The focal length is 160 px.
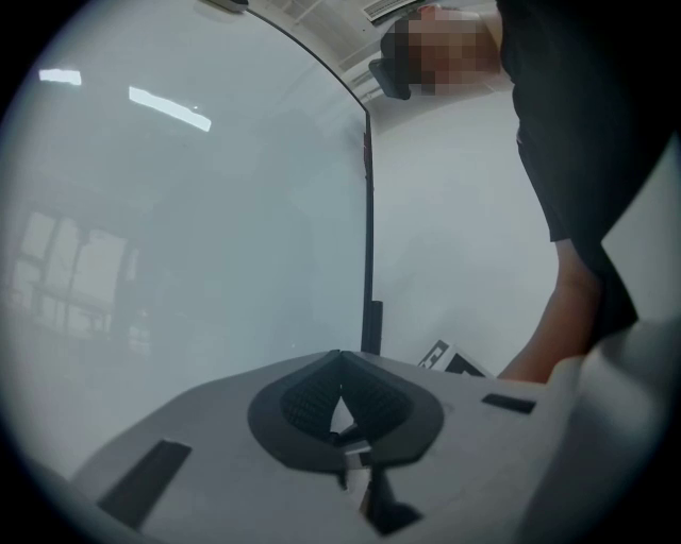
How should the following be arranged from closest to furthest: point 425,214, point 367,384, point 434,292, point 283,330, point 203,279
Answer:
1. point 367,384
2. point 203,279
3. point 283,330
4. point 434,292
5. point 425,214

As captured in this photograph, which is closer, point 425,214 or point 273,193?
point 273,193

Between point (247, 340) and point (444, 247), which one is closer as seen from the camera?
point (247, 340)

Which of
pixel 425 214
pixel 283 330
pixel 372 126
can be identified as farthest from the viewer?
pixel 372 126

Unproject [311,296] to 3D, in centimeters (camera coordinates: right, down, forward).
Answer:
(-3.2, 2.7, 17.4)

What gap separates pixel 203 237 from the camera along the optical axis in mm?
100

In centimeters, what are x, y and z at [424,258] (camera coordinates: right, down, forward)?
(42.6, -7.2, 76.4)

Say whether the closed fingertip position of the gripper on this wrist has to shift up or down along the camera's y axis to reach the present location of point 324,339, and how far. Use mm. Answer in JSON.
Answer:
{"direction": "down", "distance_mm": 25}

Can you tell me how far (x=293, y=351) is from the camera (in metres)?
0.149

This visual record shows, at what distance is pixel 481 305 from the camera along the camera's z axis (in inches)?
21.41

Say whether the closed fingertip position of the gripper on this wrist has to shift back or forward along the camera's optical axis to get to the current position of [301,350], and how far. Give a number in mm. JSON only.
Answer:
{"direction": "forward", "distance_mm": 46}

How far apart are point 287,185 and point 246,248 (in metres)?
0.088

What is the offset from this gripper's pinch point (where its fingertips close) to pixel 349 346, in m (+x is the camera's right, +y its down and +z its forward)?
(0.004, 0.049, 0.099)

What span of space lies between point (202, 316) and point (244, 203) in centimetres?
10.1

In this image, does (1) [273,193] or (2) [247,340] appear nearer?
(2) [247,340]

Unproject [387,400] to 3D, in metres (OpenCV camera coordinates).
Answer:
(0.023, 0.062, 0.064)

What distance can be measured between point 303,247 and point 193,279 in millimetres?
110

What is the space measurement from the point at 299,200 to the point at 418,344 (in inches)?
30.78

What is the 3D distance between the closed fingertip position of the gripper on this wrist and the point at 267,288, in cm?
8.9

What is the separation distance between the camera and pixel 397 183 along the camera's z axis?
97.1 centimetres

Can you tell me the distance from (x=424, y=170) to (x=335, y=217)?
3.354 feet

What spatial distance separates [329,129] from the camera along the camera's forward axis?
228 mm

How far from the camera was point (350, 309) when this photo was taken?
0.219 m

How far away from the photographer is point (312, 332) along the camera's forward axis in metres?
0.169

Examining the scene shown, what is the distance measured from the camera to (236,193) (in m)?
0.120

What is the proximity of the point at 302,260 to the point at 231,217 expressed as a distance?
8.2cm

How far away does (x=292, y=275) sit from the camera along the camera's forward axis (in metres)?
0.158
